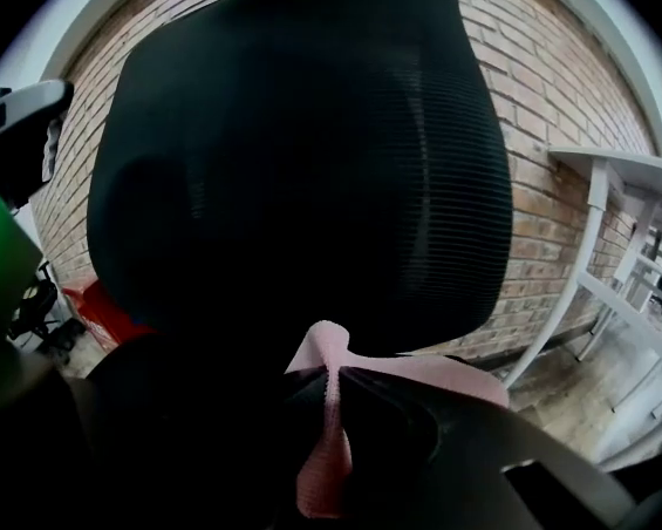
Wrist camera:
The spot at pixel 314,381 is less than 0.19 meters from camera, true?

Yes.

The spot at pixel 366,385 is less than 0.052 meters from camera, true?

No.

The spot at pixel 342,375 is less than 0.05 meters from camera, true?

No.

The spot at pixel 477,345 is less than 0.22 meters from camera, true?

No.

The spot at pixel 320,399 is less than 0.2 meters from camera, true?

Yes.

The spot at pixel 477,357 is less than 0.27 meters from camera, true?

No.

